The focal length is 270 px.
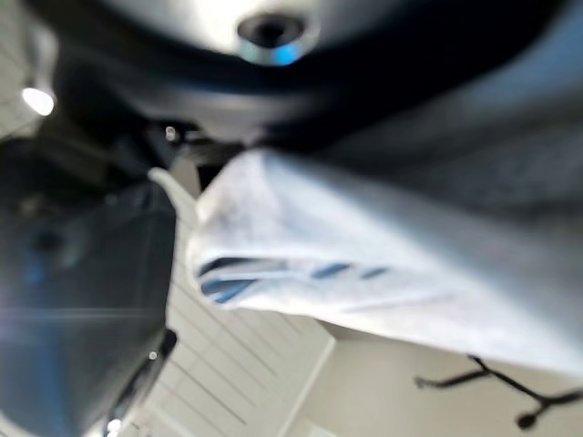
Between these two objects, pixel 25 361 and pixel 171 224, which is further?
pixel 171 224

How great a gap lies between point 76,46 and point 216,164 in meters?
0.035

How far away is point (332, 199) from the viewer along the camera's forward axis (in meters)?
0.069

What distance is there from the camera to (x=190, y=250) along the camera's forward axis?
0.299 feet

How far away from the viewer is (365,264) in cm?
7.7

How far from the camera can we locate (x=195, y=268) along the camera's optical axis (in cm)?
9.2

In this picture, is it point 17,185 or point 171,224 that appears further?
point 171,224

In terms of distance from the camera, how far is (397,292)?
0.257 feet

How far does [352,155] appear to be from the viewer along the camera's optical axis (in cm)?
6.7

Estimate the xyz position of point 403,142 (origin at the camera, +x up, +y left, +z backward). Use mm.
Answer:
(19, -25, -63)

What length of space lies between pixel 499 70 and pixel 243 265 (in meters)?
0.078

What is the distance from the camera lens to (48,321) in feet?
0.151

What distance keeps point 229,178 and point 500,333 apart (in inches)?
3.18

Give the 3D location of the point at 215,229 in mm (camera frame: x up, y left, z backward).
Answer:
(-1, 23, -84)

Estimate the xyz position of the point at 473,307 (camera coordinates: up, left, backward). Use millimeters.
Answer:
(-20, -47, -71)

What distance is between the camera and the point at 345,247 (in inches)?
2.92

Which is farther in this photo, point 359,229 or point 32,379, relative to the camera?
point 359,229

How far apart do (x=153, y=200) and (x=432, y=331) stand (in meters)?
0.081

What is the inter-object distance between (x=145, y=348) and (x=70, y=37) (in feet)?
0.216

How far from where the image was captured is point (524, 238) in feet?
0.204
